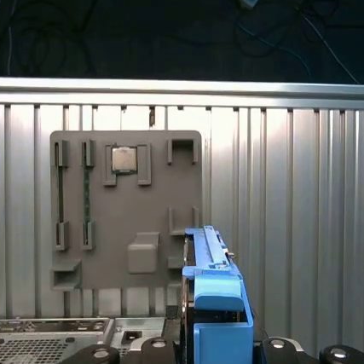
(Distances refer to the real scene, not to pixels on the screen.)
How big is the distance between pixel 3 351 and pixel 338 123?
0.519 m

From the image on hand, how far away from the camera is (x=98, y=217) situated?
1.530 ft

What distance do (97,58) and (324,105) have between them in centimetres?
103.2

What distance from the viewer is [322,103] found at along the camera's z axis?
487 mm

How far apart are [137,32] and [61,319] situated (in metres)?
1.136

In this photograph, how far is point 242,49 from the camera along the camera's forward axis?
1.317 meters

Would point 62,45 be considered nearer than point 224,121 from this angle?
No

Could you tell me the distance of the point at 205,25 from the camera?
51.58 inches

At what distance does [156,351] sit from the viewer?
3.94 inches

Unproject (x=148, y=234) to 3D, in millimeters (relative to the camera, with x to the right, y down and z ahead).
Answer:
(-45, 73, 466)

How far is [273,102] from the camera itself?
48.5 cm

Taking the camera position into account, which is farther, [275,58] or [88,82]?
[275,58]

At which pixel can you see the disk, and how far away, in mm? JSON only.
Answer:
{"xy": [208, 252], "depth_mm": 160}

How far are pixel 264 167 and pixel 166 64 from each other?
37.13 inches

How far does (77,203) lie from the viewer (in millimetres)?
464

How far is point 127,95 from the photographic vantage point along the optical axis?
48.3 cm

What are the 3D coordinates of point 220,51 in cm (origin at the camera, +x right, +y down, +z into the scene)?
(15.0, -50.7, 131.3)

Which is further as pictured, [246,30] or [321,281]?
[246,30]
